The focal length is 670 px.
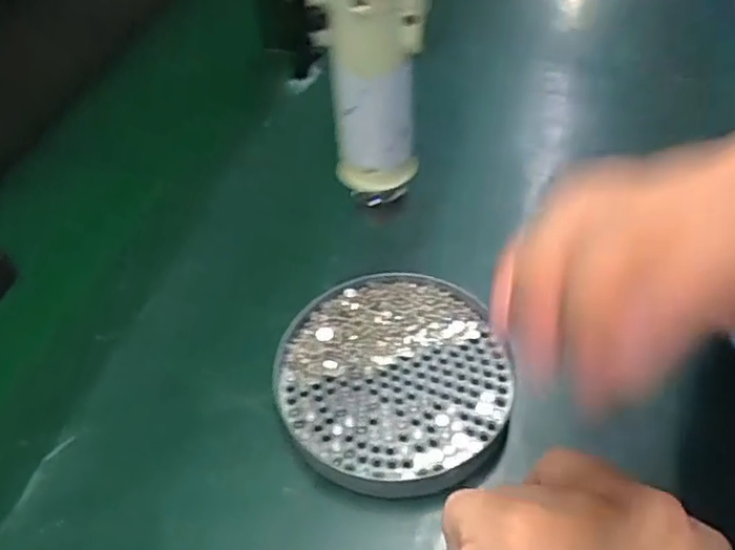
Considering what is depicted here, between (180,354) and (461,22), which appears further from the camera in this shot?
(461,22)

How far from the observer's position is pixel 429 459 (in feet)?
0.990

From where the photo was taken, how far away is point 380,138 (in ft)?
0.971

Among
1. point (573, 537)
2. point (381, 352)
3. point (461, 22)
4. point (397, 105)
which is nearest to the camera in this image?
point (573, 537)

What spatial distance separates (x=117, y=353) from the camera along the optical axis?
0.359 meters

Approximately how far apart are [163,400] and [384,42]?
207 millimetres

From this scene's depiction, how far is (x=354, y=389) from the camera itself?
0.328 m

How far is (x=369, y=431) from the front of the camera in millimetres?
313

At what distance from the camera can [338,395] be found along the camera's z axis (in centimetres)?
32.7

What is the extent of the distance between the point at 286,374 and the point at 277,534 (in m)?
0.075

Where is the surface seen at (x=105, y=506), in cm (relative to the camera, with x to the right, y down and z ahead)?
(-11.9, 10.5, 30.7)

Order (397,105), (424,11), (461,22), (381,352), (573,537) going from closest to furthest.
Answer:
(573,537) → (424,11) → (397,105) → (381,352) → (461,22)

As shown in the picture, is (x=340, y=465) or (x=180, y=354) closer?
(x=340, y=465)

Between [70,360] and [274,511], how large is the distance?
0.454ft

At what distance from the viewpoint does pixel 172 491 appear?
1.024 feet

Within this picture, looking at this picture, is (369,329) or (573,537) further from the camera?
(369,329)

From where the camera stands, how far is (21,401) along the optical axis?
13.45 inches

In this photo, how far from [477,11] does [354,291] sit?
326 millimetres

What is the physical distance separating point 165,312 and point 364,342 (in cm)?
12.1

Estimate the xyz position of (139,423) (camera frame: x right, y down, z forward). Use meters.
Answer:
(-0.113, 0.073, 0.333)

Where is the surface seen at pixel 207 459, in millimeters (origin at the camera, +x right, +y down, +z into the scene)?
(-77, 88, 322)

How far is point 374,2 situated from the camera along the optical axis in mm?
247

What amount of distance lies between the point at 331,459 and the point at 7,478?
15.3 centimetres
